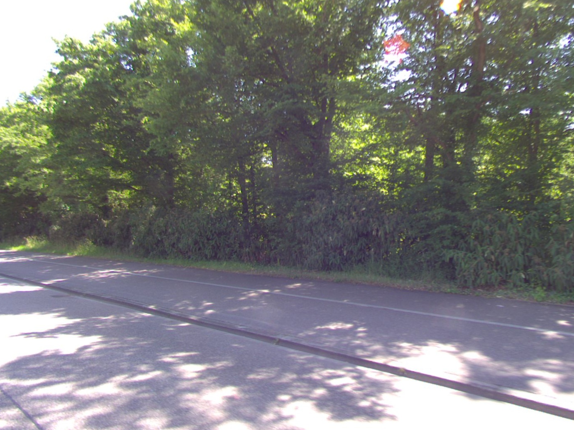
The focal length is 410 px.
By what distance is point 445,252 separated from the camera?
920 cm

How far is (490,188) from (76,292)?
10.7 metres

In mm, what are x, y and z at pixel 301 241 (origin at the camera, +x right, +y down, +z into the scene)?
(473, 823, 12908)

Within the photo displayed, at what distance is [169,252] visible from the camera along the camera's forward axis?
18.1m

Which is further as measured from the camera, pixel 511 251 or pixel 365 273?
pixel 365 273

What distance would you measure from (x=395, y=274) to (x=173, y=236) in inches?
407

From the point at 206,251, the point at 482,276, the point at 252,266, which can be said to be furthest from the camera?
the point at 206,251

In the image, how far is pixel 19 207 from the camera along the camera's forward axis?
4002cm

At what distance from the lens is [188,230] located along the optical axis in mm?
17056

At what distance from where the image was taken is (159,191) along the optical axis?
72.0 feet

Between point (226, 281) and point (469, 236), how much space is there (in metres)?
6.32

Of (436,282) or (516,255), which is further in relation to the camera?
(436,282)

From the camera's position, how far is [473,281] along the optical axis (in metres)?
8.45

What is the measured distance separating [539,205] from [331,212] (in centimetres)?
523

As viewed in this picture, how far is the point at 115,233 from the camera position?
75.1 feet

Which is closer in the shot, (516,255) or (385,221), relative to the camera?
(516,255)

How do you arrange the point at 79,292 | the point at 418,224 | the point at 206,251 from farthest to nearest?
the point at 206,251, the point at 79,292, the point at 418,224

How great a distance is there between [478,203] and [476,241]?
2.90 ft

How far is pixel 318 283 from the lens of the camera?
10.1 m

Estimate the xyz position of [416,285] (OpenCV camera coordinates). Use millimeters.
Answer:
(2913, 1544, 9131)

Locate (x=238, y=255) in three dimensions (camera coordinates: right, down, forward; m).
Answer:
(-1.95, 1.58, 16.84)

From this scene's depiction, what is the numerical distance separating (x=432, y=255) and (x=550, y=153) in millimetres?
3898

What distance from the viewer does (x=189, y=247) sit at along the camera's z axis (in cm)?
1730
